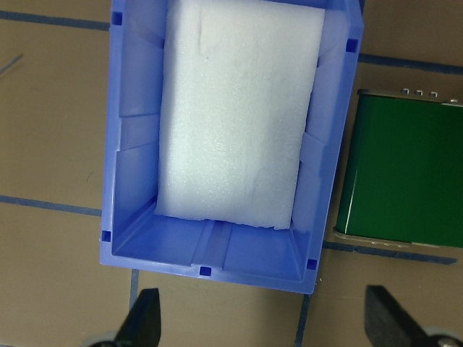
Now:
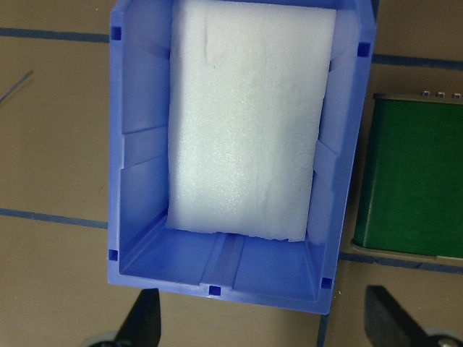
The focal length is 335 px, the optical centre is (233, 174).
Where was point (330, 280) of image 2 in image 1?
[315, 261]
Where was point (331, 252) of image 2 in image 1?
[317, 235]
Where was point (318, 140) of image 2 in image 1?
[305, 132]
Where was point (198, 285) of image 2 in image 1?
[189, 266]
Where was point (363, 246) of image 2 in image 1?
[344, 232]
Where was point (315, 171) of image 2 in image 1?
[301, 162]
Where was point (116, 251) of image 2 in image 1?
[109, 233]
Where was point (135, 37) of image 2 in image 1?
[134, 24]
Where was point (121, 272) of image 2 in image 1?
[113, 253]
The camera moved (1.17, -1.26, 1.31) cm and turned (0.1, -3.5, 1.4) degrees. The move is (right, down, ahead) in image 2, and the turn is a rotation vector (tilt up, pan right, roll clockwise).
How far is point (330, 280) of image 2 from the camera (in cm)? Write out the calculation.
Match in image 1: (315, 261)
Lens distortion: small
Without the rotation = (315, 261) rotated by (-0.1, 3.5, -1.4) degrees = (339, 261)
Parallax in y = 261 - 280 = -19 px
Pixels from centre = 261 - 174 = 87 px
Depth = (focal length * move down - pixels from centre * move ahead) / parallax = (335 * (-1.26) - 87 * 1.31) / (-19) = (-422.1 - 113.97) / (-19) = -536.07 / (-19) = 28.2 cm
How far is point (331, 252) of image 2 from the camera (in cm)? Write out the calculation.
Match in image 1: (317, 235)
Lens distortion: small
Without the rotation = (317, 235) rotated by (-0.1, 3.5, -1.4) degrees = (341, 234)
Parallax in y = 234 - 252 = -18 px
Pixels from centre = 234 - 174 = 60 px
Depth = (focal length * move down - pixels from centre * move ahead) / parallax = (335 * (-1.26) - 60 * 1.31) / (-18) = (-422.1 - 78.6) / (-18) = -500.7 / (-18) = 27.8 cm
